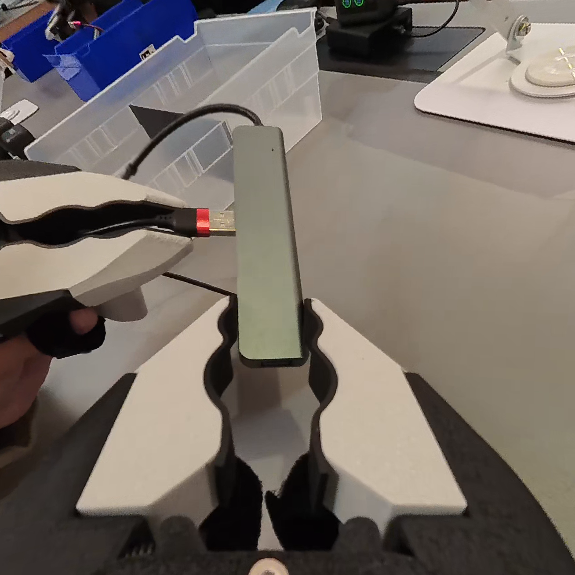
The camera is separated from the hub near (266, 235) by 16.3 cm.
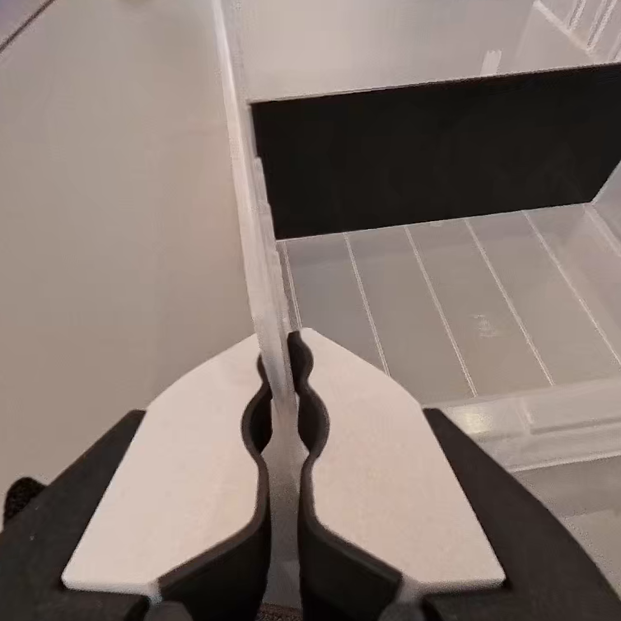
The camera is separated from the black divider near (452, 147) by 22.7 cm.
